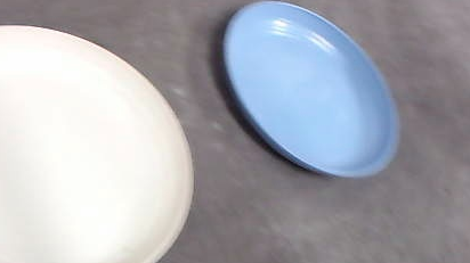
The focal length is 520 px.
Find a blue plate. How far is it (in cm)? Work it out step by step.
Location: (309, 89)
Edges: (241, 10), (379, 171)
Apparent span = sqrt((379 - 241)**2 + (171 - 10)**2) = 212 px
Actual span ~ 20.7 cm
Depth = focal length * actual span / apparent span = 520 * 20.7 / 212 = 50.8 cm
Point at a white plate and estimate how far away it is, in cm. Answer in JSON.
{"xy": [35, 157], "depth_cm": 37.0}
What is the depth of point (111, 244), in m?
0.364
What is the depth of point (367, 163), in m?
0.505
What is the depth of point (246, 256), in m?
0.416
